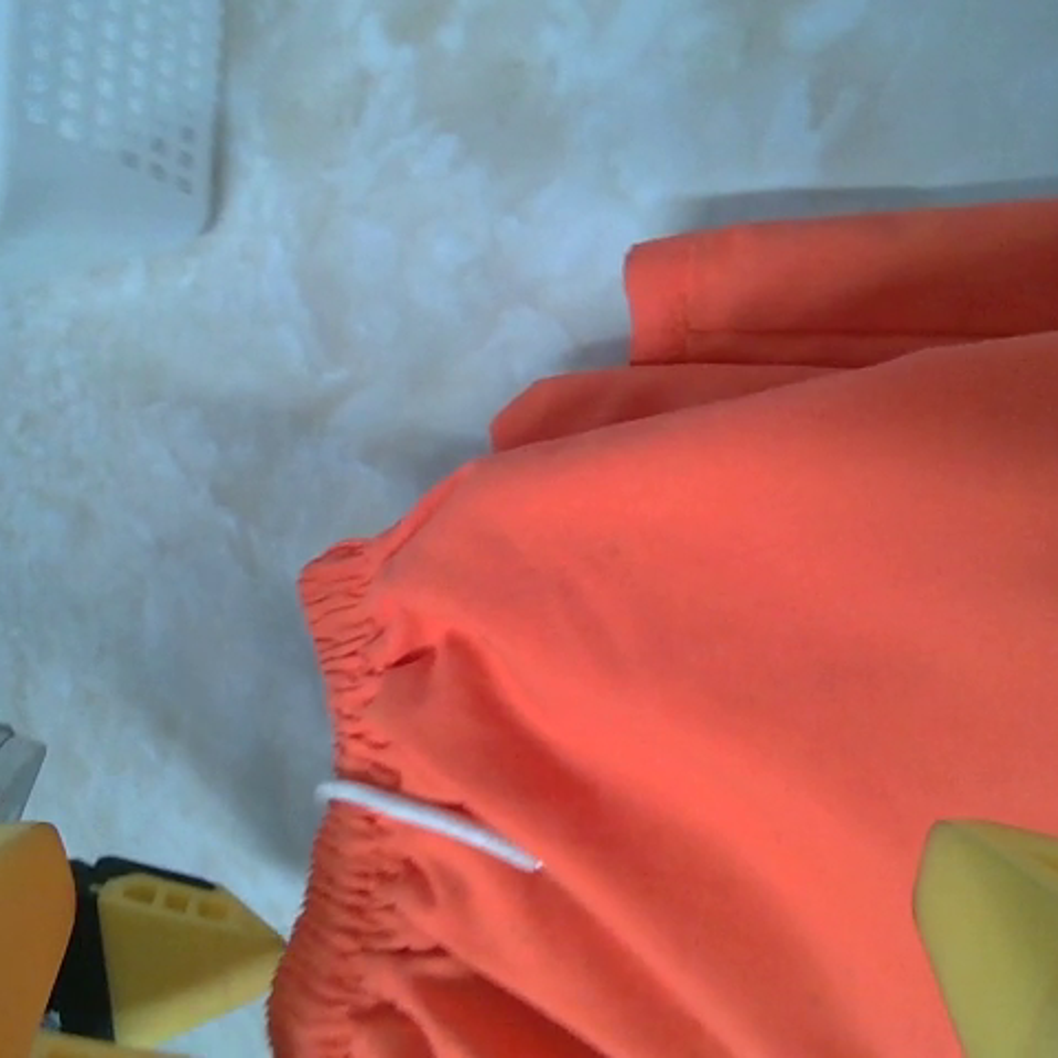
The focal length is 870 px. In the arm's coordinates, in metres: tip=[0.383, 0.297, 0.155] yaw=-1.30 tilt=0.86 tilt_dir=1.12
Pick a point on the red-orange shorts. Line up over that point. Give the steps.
Red-orange shorts: at (794, 589)
Spot straight below the gripper: (780, 764)
Offset right in the image: about 0.004 m
Offset up in the image: about 0.031 m
Image right, in the arm's axes = (cos(yaw), sin(yaw)) = (cos(-1.30), sin(-1.30)) = (0.267, -0.964)
Image up, in the arm's axes = (-sin(yaw), cos(yaw)) = (0.964, 0.267)
Move = offset right * image right + offset up * image up = 0.004 * (0.267, -0.964) + 0.031 * (0.964, 0.267) = (0.031, 0.004) m
Target = tip + move = (0.383, 0.297) + (0.031, 0.004) = (0.414, 0.301) m
Length of the move = sqrt(0.031^2 + 0.004^2) = 0.031 m
Lined up to begin with (within 0.02 m)? 0.031 >= 0.02, so no
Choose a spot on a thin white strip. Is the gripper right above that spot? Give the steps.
Thin white strip: at (393, 805)
Spot straight below the gripper: (780, 764)
Offset right in the image: about -0.103 m
Offset up in the image: about -0.022 m
Image right, in the arm's axes = (cos(yaw), sin(yaw)) = (cos(-1.30), sin(-1.30)) = (0.267, -0.964)
Image up, in the arm's axes = (-sin(yaw), cos(yaw)) = (0.964, 0.267)
Move = offset right * image right + offset up * image up = -0.103 * (0.267, -0.964) + (-0.022) * (0.964, 0.267) = (-0.049, 0.093) m
Target = tip + move = (0.383, 0.297) + (-0.049, 0.093) = (0.334, 0.390) m
Length of the move = sqrt((-0.049)^2 + 0.093^2) = 0.105 m
Lined up (within 0.02 m)? 0.105 >= 0.02, so no
